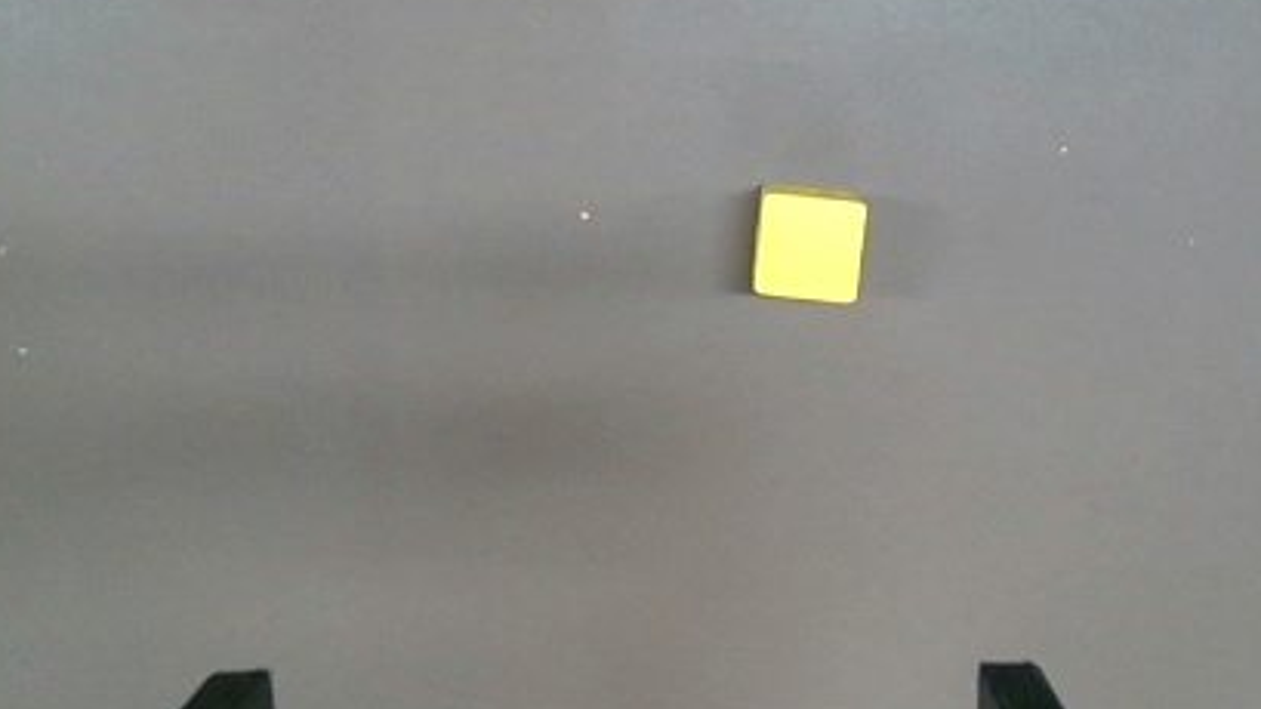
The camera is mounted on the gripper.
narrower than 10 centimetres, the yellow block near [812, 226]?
yes

